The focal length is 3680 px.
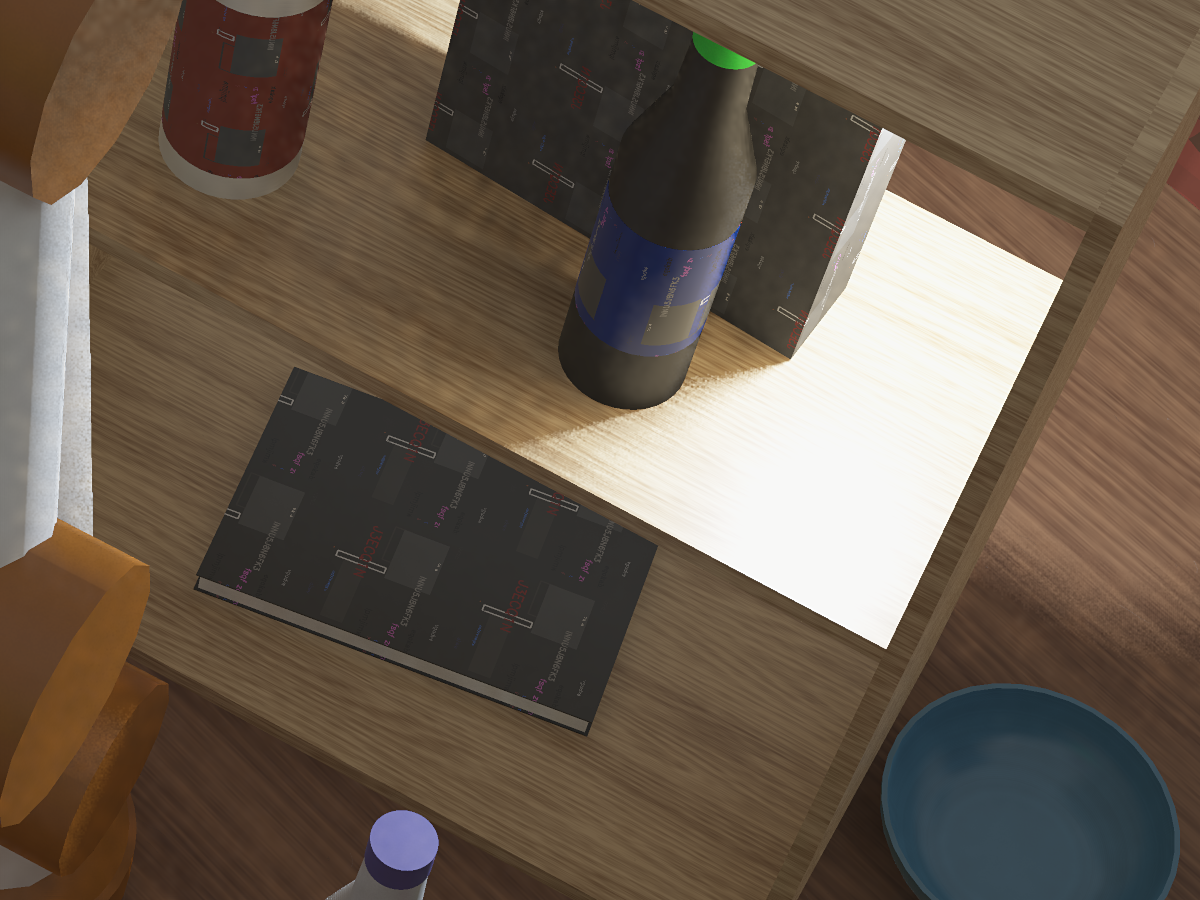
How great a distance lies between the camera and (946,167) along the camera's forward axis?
221.0 centimetres

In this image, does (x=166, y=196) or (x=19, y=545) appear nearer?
(x=19, y=545)

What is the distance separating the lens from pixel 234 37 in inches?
62.76

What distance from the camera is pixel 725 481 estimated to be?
5.384 ft

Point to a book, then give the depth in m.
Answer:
(426, 555), 1.937 m

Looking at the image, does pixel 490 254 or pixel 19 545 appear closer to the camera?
pixel 19 545

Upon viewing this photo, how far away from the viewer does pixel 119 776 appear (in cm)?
171.6

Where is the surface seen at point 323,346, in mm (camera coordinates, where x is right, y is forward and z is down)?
(-123, 1641, -46)

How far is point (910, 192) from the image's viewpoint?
219.2 cm

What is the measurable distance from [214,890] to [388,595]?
0.618 feet

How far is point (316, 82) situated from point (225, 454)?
30.1 centimetres

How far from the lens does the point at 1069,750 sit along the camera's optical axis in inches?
76.87

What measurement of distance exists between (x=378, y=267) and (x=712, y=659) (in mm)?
375

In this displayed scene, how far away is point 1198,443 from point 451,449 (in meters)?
0.45

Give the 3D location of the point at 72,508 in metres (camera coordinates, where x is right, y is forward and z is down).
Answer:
(-0.209, 1.458, 0.023)

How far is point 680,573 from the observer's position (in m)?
1.98

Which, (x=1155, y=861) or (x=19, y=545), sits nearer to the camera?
(x=19, y=545)

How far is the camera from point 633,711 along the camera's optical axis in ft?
6.31
